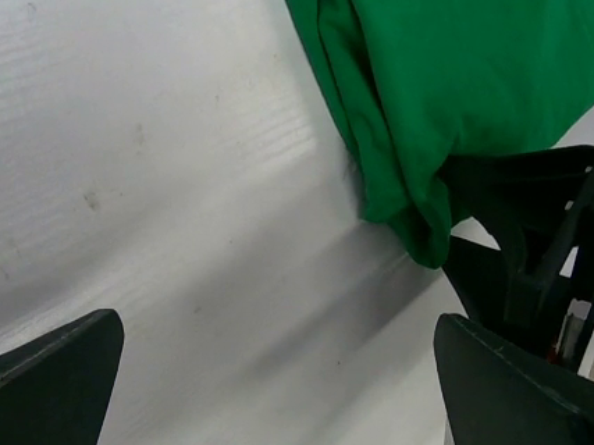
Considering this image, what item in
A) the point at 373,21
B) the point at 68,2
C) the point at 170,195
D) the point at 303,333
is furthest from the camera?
the point at 303,333

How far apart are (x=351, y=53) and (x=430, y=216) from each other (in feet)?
0.289

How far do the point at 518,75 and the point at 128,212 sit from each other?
23.5cm

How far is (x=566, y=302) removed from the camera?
8.52 inches

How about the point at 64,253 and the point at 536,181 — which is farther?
the point at 536,181

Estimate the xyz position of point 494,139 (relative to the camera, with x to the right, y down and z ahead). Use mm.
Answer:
(108, -45, 301)

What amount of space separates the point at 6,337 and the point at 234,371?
3.82 inches

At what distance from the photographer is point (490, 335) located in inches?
4.75

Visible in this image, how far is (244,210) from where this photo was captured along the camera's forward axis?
235 millimetres

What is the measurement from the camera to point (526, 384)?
91mm

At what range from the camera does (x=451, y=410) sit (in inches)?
5.23

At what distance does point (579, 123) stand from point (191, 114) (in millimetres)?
325

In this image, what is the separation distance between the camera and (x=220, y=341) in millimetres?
235

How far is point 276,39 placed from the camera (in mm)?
235

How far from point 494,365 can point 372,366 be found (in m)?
0.202

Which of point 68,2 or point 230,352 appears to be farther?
point 230,352

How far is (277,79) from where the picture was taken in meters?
0.238

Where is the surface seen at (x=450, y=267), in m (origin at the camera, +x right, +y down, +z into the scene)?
(0.084, 0.025, 0.297)

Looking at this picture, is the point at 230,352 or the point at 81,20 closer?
the point at 81,20

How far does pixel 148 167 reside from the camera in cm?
20.6

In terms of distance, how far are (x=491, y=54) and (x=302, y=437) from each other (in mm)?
229

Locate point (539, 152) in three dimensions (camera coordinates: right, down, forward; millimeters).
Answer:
(113, -32, 255)

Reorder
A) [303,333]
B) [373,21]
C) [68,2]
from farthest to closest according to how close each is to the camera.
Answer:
[303,333]
[373,21]
[68,2]
